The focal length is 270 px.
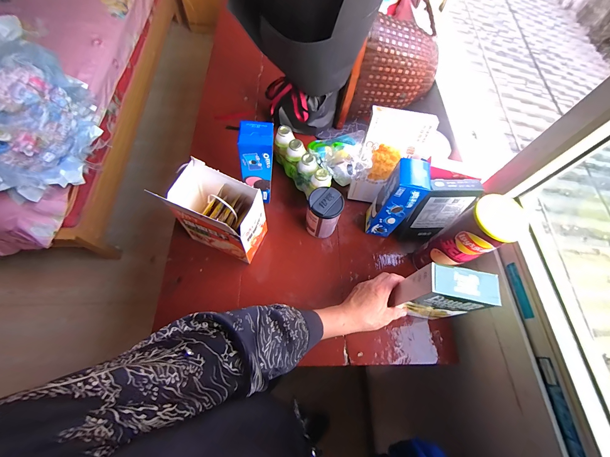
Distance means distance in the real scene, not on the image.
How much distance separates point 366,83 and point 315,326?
1.707ft

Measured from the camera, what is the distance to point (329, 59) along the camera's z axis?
45.6 cm

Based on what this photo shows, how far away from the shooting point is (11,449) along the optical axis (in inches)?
5.21

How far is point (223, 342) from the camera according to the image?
1.034ft

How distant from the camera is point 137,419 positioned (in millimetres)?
185

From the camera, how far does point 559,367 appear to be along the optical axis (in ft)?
1.129

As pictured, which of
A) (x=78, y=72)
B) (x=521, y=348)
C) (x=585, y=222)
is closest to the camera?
(x=521, y=348)

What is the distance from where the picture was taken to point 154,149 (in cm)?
174.3

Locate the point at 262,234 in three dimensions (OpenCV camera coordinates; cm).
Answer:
(-8.5, 1.1, 52.4)

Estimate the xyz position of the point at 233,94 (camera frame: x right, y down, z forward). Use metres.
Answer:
(-0.197, -0.365, 0.726)

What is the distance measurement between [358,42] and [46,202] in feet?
3.816

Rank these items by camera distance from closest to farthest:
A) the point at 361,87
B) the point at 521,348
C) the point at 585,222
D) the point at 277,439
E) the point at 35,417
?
1. the point at 35,417
2. the point at 277,439
3. the point at 521,348
4. the point at 361,87
5. the point at 585,222

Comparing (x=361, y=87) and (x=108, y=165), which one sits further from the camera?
(x=108, y=165)

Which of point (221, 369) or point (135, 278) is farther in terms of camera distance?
point (135, 278)

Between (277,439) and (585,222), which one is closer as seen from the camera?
(277,439)

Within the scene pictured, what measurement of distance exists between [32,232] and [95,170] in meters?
0.353

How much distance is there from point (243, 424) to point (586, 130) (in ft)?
1.651

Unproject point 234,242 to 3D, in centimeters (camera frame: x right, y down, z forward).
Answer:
(-11.9, 2.4, 44.4)

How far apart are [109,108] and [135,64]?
1.444 ft

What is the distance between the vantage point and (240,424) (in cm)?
26.1

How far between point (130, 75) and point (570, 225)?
3004 mm

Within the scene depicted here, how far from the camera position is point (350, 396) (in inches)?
48.04

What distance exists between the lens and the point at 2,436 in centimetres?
13.3
